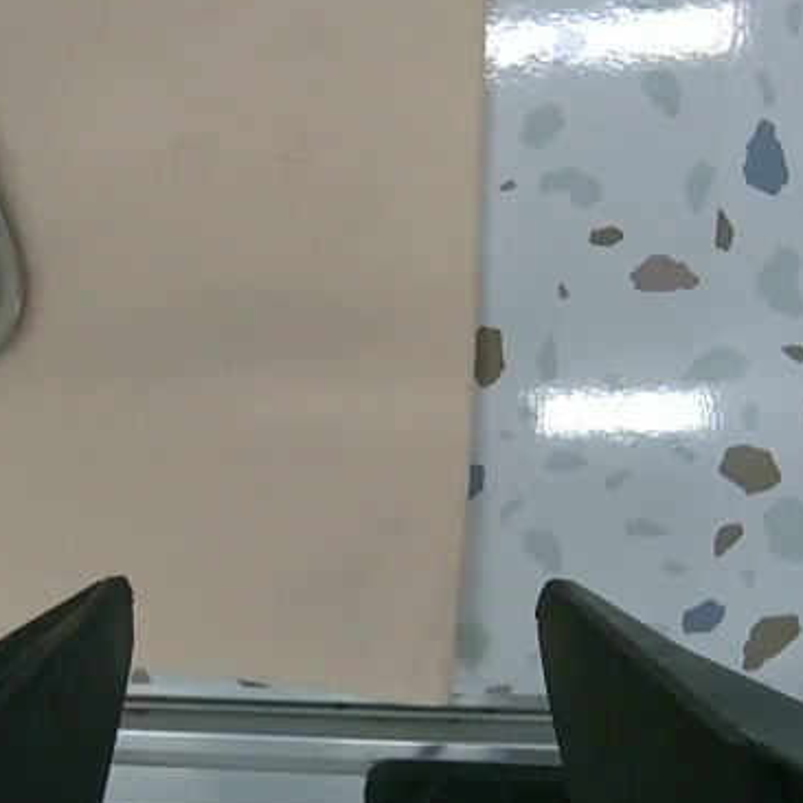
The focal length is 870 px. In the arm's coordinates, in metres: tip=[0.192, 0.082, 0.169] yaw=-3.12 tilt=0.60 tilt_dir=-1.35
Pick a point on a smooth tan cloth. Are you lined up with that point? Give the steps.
Smooth tan cloth: pixel (229, 143)
Spot straight below the gripper: (403, 418)
Error right in the image ≈ -0.058 m
Error up in the image ≈ 0.090 m
Image right, in the arm's axes = (cos(yaw), sin(yaw)) = (cos(-3.12), sin(-3.12)) = (-1.000, -0.022)
Image up, in the arm's axes = (-sin(yaw), cos(yaw)) = (0.022, -1.000)
Move = error right · image right + error up · image up = -0.058 · (-1.000, -0.022) + 0.090 · (0.022, -1.000) = (0.060, -0.089) m
Target = tip + move = (0.192, 0.082) + (0.060, -0.089) = (0.252, -0.007) m
Distance to move = √(0.060² + (-0.089)²) = 0.107 m
Lined up (within 0.02 m)? 0.107 ≥ 0.02, so no
